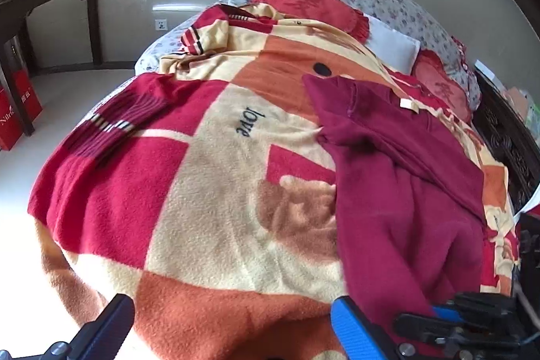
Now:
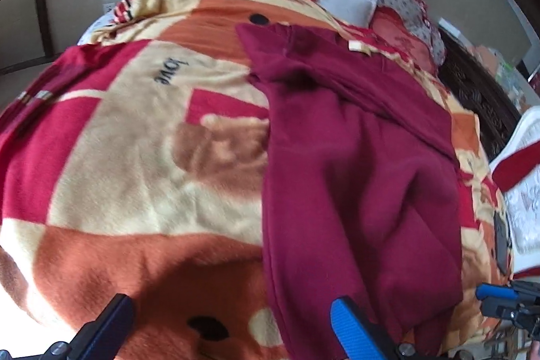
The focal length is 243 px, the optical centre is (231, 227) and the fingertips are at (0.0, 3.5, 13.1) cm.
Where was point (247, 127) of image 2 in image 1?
[318, 191]
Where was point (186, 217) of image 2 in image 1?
[274, 277]
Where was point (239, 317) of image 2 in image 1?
[303, 359]
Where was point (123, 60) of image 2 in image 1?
[202, 102]
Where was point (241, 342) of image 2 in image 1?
out of view
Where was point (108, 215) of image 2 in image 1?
[206, 268]
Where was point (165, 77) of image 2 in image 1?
[245, 128]
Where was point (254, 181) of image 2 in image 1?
[325, 246]
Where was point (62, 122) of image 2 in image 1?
[150, 162]
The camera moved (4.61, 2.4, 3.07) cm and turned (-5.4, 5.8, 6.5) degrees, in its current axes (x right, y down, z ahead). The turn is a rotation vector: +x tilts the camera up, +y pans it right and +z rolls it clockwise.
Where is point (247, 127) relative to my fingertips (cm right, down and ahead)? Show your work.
Same point in image 1: (318, 191)
Lens distortion: too large to triangulate
Estimated depth: about 21.6 cm
Right of the camera: about 1.5 cm
Down from the camera: about -9.5 cm
Offset = (right, down, depth) - fingertips = (1.5, -9.5, 21.6) - (0.0, 3.5, 13.1) = (1.5, -13.0, 8.5) cm
Between the fingers? no
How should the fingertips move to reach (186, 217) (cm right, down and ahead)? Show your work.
Same point in image 1: (274, 277)
Lens distortion: small
Without the rotation = (274, 277) rotated by (5.4, -5.8, -6.5) degrees = (253, 249)
Parallax in x = 253 - 186 = 67 px
Pixels from centre = 253 - 231 = 22 px
Depth = (focal length * move right - pixels from centre * move ahead) / parallax = (243 * 4.61 - 22 * 3.07) / 67 = (1120.23 - 67.54) / 67 = 1052.69 / 67 = 15.7 cm
Right of the camera = (x - centre x) * depth / focal length = (186 - 231) * 15.7 / 243 = -2.9 cm
Down from the camera = (y - centre y) * depth / focal length = (217 - 227) * 15.7 / 243 = -0.6 cm
Offset = (right, down, depth) - fingertips = (-2.9, -0.6, 15.7) - (0.0, 3.5, 13.1) = (-2.9, -4.1, 2.6) cm
Between the fingers? no
